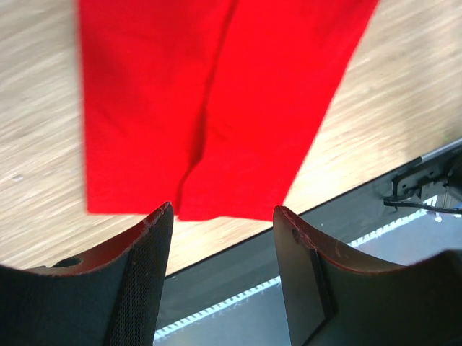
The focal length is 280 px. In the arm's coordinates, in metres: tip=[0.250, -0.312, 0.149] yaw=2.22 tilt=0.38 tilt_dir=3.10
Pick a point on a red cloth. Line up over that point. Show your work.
Red cloth: pixel (209, 93)
Where the gripper would land: (190, 117)
Error right in the image ≈ 0.018 m
Error up in the image ≈ 0.020 m
Image right, in the arm's axes = (cos(yaw), sin(yaw)) = (cos(2.22), sin(2.22)) = (-0.605, 0.797)
Image up, in the arm's axes = (-sin(yaw), cos(yaw)) = (-0.797, -0.605)
Move = error right × image right + error up × image up = 0.018 × (-0.605, 0.797) + 0.020 × (-0.797, -0.605) = (-0.027, 0.002) m
New position = tip + move = (0.250, -0.312) + (-0.027, 0.002) = (0.223, -0.310) m
Length of the move = √((-0.027)² + 0.002²) = 0.027 m
Lined up already (within 0.02 m)? 0.027 ≥ 0.02, so no
